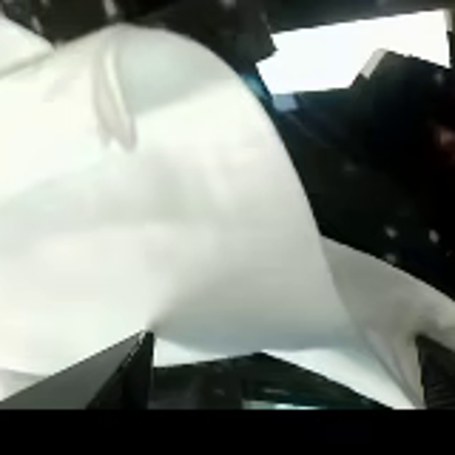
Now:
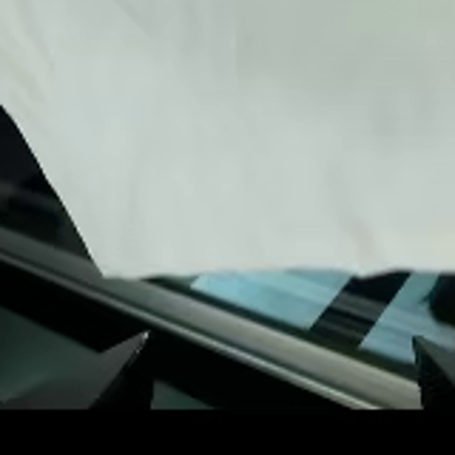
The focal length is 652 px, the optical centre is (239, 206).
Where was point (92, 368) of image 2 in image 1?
on the gripper
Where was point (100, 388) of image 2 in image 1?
on the gripper
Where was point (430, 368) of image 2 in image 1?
on the gripper
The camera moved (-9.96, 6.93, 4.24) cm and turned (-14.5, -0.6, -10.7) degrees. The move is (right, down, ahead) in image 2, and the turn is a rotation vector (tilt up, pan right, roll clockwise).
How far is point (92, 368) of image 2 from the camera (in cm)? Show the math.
Same point in image 1: it moves with the camera, so can't triangulate
Estimated depth ≈ 16.0 cm
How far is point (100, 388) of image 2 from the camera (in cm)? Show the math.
Same point in image 1: it moves with the camera, so can't triangulate
Estimated depth ≈ 15.1 cm
